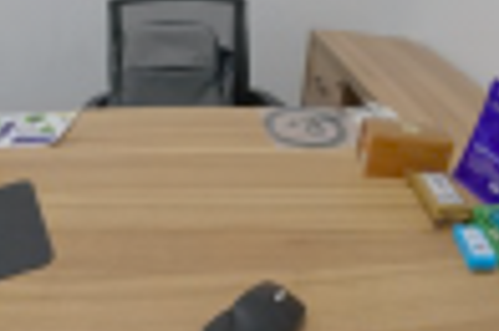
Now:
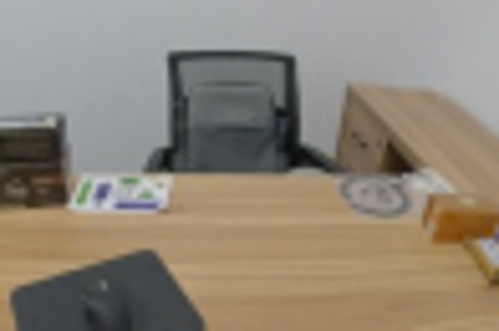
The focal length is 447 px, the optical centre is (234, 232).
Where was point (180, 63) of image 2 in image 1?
[122, 8]
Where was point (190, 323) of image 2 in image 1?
[39, 253]
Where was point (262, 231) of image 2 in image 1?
[156, 161]
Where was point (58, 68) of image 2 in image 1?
[19, 26]
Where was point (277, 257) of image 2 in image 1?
[163, 186]
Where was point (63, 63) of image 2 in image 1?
[24, 20]
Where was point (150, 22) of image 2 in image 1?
out of view
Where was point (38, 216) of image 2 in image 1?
out of view
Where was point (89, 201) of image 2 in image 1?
out of view
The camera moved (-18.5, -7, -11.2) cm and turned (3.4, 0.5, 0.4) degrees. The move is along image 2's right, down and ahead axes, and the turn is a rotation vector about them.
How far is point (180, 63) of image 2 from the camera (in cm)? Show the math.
Same point in image 1: (122, 8)
Lens distortion: too large to triangulate
Depth by eye: about 135.3 cm
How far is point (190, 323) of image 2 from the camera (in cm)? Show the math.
Same point in image 1: (39, 253)
Lens distortion: too large to triangulate
Depth by eye: about 62.8 cm
